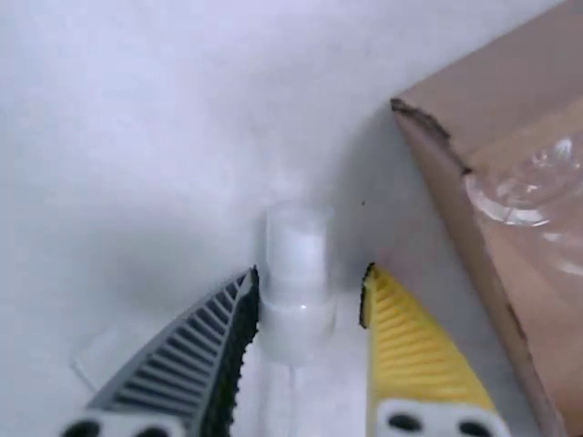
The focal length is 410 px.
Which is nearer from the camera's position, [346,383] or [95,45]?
[95,45]

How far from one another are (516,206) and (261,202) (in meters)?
0.072

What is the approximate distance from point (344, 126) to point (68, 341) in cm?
11.3

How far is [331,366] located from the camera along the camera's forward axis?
141 millimetres

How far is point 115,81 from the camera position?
0.107 m

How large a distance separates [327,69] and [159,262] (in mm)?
74

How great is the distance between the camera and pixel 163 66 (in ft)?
0.347

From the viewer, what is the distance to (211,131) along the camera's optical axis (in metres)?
0.112

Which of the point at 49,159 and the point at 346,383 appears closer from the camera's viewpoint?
the point at 49,159

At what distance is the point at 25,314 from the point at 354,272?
0.348 feet

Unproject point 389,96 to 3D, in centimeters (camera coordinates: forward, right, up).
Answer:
(10.9, 2.6, 3.3)

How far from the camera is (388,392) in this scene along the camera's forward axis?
3.36 inches

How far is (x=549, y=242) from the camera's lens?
12.2 centimetres

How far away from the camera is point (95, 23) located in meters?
0.102

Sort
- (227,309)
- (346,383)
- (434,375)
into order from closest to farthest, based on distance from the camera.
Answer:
(434,375)
(227,309)
(346,383)

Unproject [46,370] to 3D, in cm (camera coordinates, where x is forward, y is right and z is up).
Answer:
(14.1, -8.4, -5.2)

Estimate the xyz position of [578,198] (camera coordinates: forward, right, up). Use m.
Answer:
(0.118, 0.082, 0.006)

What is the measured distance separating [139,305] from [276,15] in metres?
0.094

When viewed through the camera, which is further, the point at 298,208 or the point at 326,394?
the point at 326,394

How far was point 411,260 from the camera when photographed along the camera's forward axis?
0.416 ft

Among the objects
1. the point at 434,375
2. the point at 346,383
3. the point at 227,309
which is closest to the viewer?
the point at 434,375

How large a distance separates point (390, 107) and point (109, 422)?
0.315ft

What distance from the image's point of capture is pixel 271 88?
10.8 cm
